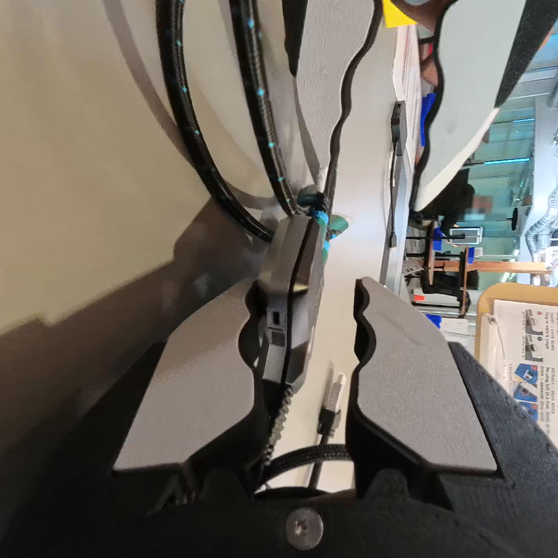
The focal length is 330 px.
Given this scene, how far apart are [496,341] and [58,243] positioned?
1.816ft

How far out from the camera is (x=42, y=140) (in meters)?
0.09

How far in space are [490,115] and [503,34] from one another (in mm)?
26

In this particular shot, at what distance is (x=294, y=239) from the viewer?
124mm

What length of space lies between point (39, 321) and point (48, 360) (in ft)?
0.04

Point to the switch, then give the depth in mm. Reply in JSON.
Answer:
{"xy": [292, 284], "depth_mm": 110}

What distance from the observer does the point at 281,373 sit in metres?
0.12

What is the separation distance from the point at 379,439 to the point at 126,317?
0.296ft

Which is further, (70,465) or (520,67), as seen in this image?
(520,67)

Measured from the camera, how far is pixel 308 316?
0.12 m

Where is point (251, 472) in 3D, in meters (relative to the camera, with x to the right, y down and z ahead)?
(-0.009, 0.065, 0.106)

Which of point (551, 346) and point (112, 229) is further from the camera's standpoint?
point (551, 346)

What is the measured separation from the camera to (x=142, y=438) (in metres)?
0.07

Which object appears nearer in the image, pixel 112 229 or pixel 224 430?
pixel 224 430

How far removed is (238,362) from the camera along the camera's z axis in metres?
0.09

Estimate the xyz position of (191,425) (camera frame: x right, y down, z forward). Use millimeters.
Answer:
(-18, 32, 70)

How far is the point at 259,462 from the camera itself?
0.11 m

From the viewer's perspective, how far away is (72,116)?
10.0 cm
